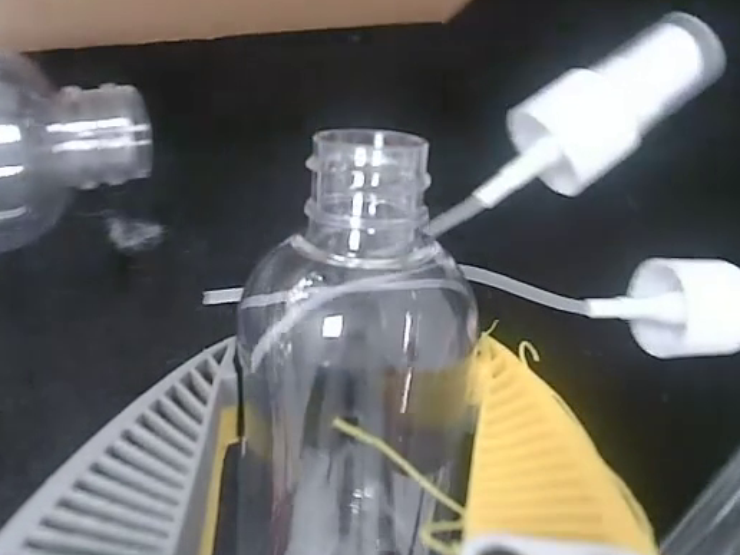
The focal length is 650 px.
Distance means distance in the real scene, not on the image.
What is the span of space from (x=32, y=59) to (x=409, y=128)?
93 millimetres

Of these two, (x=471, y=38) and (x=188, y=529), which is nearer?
(x=188, y=529)

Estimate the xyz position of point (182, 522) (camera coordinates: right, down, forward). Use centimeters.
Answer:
(-2.5, 3.3, 8.7)

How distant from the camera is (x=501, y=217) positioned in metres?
0.168

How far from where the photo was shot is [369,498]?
110mm

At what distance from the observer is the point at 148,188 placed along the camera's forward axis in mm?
160

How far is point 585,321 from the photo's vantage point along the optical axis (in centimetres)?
17.3

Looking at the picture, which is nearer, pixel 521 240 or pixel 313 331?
pixel 313 331

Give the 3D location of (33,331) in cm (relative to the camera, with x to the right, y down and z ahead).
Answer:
(-8.5, 1.4, 16.1)

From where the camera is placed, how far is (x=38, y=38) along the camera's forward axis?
13.8 centimetres

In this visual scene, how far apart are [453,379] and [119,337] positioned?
9.4 cm

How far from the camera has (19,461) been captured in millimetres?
164

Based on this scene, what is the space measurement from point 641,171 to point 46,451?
16.7cm

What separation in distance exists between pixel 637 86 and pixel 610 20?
2.7 centimetres

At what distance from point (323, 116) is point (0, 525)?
13.5 centimetres

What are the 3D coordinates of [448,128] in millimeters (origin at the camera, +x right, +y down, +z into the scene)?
(20, -37, 164)

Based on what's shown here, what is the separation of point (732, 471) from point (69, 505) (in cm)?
16.7

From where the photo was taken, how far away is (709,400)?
0.581 feet

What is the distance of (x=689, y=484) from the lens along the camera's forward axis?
0.591 feet

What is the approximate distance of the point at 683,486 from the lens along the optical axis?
180 millimetres

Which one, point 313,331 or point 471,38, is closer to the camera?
point 313,331
